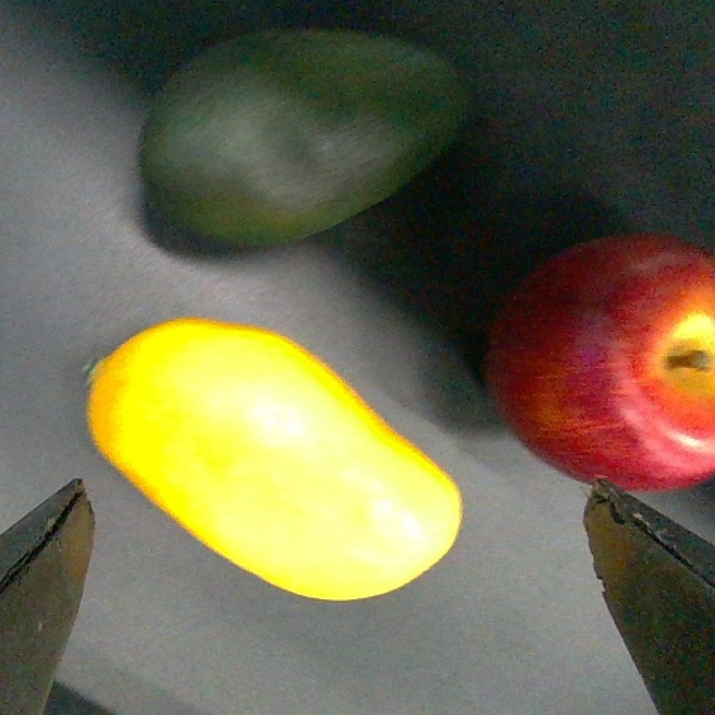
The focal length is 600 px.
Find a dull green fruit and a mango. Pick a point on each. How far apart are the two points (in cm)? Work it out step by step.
Dull green fruit: at (301, 129), depth ≈ 14.9 cm
Mango: at (271, 452), depth ≈ 16.0 cm
Offset across the image ≈ 8.2 cm
Depth offset = 16.0 - 14.9 = 1.1 cm
Straight-line distance = sqrt(offset across the image^2 + depth offset^2) = sqrt(8.2^2 + 1.1^2) = 8.3 cm
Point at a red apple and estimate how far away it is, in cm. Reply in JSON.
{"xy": [631, 362], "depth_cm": 15.7}
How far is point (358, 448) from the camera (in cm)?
16.6
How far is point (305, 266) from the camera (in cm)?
20.9
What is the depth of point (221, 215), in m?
0.161
